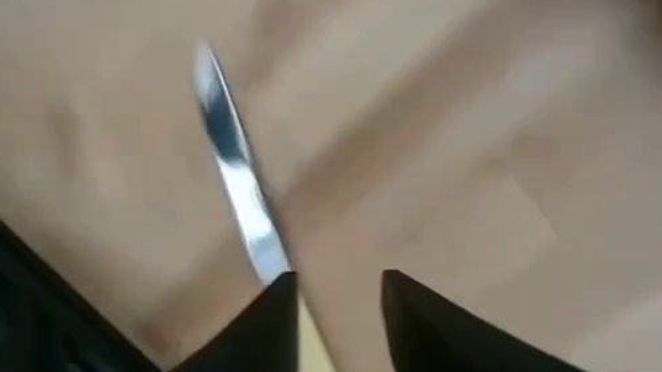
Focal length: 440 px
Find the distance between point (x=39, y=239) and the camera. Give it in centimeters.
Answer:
20.0
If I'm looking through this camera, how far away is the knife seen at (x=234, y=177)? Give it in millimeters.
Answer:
194
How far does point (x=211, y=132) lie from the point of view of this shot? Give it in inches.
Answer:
7.5
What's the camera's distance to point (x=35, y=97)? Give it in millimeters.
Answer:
186
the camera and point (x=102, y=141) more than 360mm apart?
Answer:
No
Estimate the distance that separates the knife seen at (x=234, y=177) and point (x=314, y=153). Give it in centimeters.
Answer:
3.8
